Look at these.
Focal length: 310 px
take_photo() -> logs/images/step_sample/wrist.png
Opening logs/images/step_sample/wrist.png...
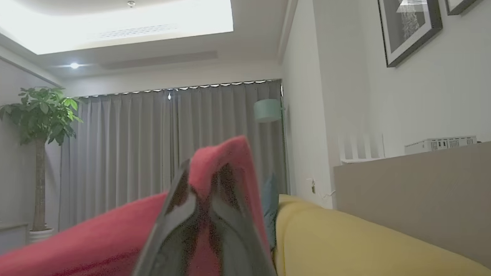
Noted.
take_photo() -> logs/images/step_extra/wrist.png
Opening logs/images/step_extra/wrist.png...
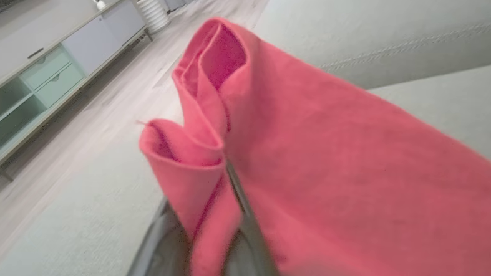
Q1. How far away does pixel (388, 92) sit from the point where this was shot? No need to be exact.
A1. 33 cm

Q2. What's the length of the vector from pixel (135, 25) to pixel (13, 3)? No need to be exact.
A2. 102 cm

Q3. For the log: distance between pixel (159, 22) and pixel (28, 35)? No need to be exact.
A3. 134 cm

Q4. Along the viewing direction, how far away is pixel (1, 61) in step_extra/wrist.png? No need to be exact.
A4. 203 cm

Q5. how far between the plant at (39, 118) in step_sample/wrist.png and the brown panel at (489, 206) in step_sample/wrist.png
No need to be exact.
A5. 354 cm

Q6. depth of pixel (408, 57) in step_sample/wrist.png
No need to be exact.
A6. 148 cm

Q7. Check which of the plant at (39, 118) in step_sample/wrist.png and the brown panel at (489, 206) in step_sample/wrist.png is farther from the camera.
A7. The plant

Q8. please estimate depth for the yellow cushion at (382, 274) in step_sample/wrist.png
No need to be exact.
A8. 57 cm

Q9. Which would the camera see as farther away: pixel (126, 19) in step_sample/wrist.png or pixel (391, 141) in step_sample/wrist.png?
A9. Pixel (126, 19) in step_sample/wrist.png

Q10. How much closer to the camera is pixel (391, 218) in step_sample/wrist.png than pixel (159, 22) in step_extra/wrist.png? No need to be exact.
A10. 212 cm

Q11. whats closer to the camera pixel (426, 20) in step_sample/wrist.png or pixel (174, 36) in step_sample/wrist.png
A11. Pixel (426, 20) in step_sample/wrist.png

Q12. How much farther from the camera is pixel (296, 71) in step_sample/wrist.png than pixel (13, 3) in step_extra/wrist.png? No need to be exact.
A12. 73 cm

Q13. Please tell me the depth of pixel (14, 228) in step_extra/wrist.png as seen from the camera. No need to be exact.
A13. 127 cm

